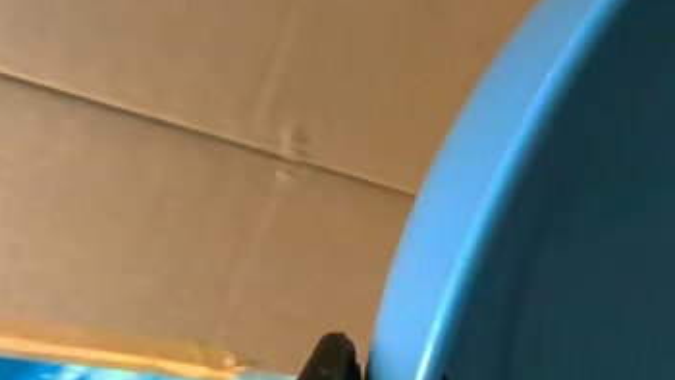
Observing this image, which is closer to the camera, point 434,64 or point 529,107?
point 529,107

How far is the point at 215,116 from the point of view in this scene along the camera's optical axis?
1.610 ft

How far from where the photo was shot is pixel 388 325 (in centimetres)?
7.7

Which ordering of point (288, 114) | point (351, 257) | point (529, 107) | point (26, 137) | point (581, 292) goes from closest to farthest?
point (529, 107), point (581, 292), point (26, 137), point (288, 114), point (351, 257)

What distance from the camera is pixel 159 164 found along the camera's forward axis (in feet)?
1.610

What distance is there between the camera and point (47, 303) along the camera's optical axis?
506 mm

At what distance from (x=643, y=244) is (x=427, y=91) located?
1.465ft

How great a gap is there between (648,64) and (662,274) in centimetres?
3.7

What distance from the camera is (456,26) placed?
0.529 meters

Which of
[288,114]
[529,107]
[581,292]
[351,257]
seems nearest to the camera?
[529,107]

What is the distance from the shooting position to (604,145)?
0.101m

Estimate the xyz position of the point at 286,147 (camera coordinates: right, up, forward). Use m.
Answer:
(-0.041, 0.036, 0.518)

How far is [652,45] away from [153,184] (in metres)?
0.443

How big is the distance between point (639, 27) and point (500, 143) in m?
0.048

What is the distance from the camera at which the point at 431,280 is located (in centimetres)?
6.9

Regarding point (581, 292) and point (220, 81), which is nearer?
point (581, 292)

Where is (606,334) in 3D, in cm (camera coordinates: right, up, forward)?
(4.7, -2.5, 10.8)

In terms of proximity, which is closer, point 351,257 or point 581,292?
point 581,292

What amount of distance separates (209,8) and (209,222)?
0.171 m

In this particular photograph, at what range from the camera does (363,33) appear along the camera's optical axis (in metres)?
0.505

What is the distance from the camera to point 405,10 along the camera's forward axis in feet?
1.670

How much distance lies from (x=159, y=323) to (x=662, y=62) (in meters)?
0.504

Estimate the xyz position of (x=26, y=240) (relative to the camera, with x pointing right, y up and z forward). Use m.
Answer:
(-0.231, -0.036, 0.482)
